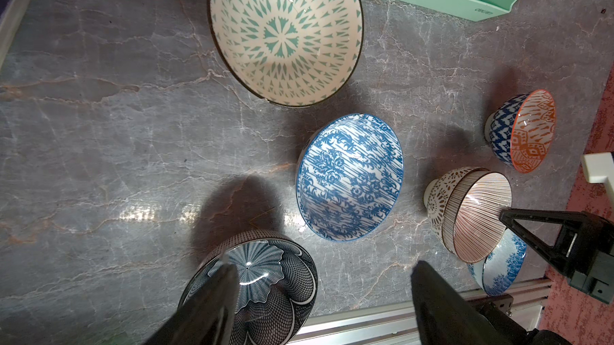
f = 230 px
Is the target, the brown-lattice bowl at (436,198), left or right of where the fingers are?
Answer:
right
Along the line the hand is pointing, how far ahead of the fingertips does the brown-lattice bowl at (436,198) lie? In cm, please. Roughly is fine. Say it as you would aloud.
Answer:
seventeen centimetres
